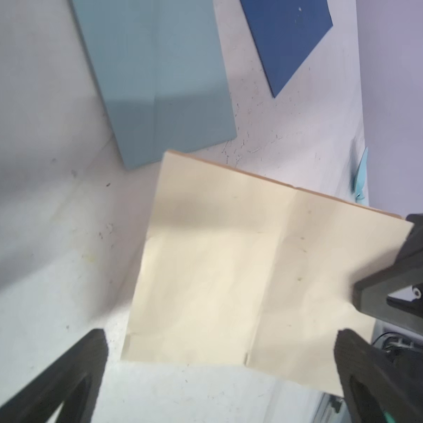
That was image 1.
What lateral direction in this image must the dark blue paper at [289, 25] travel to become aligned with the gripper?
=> left
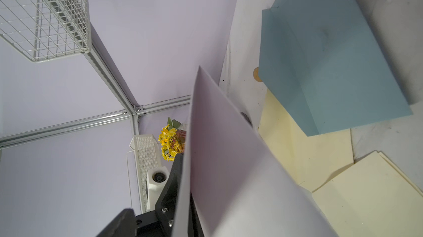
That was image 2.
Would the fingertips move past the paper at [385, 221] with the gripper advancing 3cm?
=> No
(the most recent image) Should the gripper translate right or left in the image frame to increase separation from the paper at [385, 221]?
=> left
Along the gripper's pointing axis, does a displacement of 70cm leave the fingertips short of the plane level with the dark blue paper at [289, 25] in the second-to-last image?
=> No
